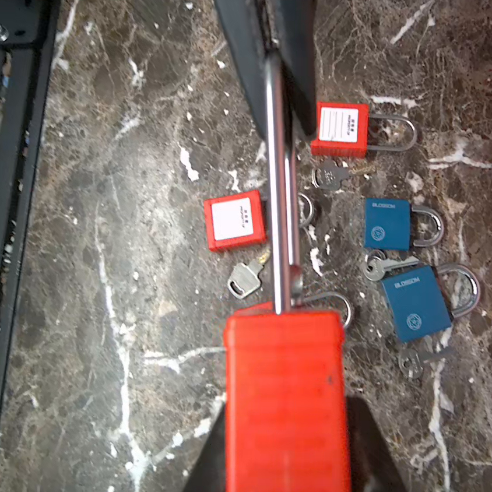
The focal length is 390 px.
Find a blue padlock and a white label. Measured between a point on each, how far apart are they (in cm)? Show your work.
Blue padlock: at (386, 213), depth ≈ 30.8 cm
White label: at (339, 120), depth ≈ 32.2 cm
Offset across the image ≈ 7.8 cm
Depth offset = 32.2 - 30.8 = 1.4 cm
Total distance = sqrt(offset across the image^2 + depth offset^2) = sqrt(7.8^2 + 1.4^2) = 7.9 cm
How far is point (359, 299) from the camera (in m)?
0.308
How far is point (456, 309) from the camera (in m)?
0.294
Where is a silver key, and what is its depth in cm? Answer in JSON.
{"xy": [378, 266], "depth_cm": 30.8}
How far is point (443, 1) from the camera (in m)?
0.365
